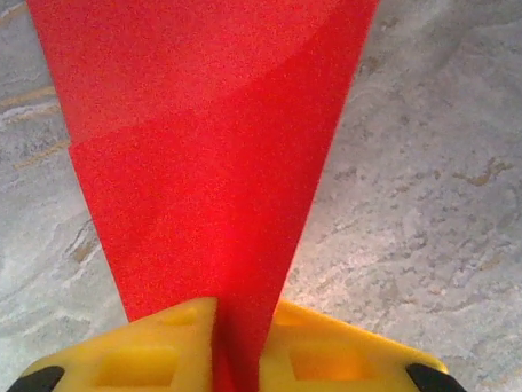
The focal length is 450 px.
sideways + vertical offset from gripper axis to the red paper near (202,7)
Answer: Move the gripper 0.007 meters left and 0.058 meters up.
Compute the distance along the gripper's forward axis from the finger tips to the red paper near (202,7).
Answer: 0.031 meters along the approach axis.
